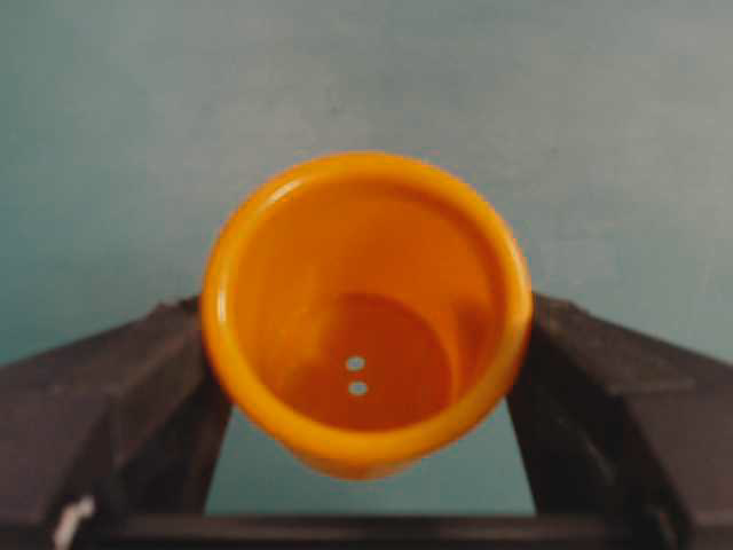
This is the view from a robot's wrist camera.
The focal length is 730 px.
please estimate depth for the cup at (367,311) roughly 6.5 inches
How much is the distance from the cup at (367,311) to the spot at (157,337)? roughly 2.6 inches
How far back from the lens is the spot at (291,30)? roughly 12.1 inches
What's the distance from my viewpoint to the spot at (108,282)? roughly 10.0 inches
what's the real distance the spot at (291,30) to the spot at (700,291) roughly 7.5 inches
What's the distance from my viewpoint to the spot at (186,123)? roughly 11.3 inches
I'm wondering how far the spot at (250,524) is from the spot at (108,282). roughly 7.6 inches
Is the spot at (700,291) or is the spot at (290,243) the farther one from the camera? the spot at (700,291)
